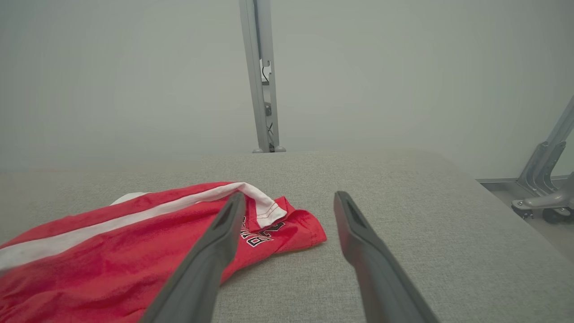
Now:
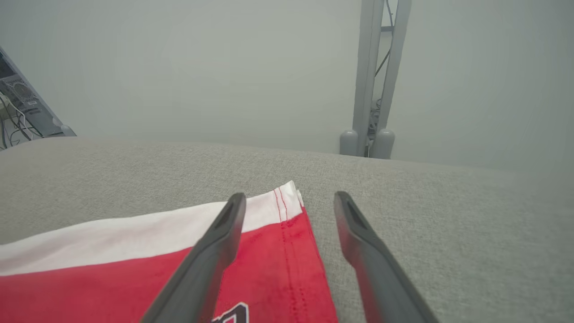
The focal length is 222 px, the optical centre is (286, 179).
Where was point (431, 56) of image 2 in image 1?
[291, 100]
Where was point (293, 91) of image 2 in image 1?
[215, 123]
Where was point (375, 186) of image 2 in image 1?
[254, 155]
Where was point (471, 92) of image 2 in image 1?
[317, 118]
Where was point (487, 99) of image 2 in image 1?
[326, 121]
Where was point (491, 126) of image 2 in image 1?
[333, 136]
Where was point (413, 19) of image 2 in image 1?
[277, 82]
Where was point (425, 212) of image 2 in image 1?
[271, 159]
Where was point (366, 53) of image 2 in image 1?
[256, 100]
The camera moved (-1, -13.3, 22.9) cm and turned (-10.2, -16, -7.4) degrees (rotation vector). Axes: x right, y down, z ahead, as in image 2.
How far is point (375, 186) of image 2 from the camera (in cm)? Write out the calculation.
Same point in image 1: (254, 155)
Lens distortion: small
With the camera's turn undone = (254, 155) rotated by (10.2, 16, 7.4) degrees = (323, 114)
Disparity in y = 114 - 186 = -72 px
Pixels from centre = 114 - 179 = -65 px
Depth = (focal length · move down - pixels from centre · move ahead) / disparity = (222 · (-13.3) - (-65) · 22.9) / (-72) = (-2952.6 - (-1488.5)) / (-72) = -1464.1 / (-72) = 20.3 cm
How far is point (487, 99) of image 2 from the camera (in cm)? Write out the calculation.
Same point in image 1: (326, 121)
Lens distortion: too large to triangulate
Depth by eye ≈ 37.6 cm
